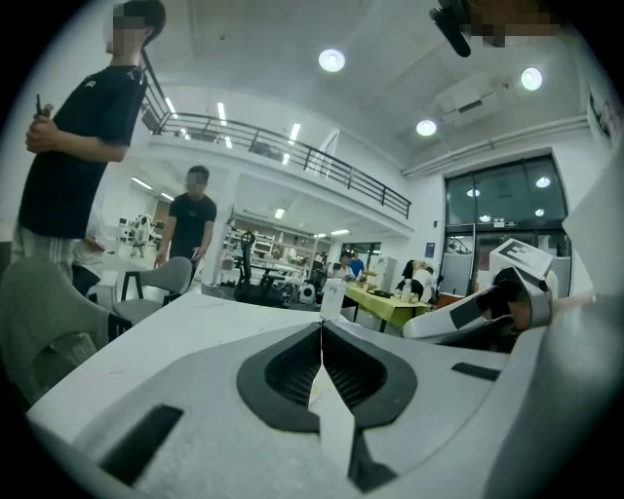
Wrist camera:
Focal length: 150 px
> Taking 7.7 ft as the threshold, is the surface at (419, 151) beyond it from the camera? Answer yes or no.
yes
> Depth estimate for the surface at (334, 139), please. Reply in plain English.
Looking through the camera, the surface at (334, 139) is about 12.6 ft away.
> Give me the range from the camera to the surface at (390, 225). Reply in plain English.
The surface at (390, 225) is at a depth of 13.6 ft.
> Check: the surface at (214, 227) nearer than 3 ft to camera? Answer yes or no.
no
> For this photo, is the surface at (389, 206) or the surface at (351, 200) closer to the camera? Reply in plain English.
Of the surface at (389, 206) and the surface at (351, 200), the one in front from the camera's view is the surface at (351, 200).
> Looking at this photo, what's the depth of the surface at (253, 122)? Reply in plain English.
The surface at (253, 122) has a depth from the camera of 13.5 ft.
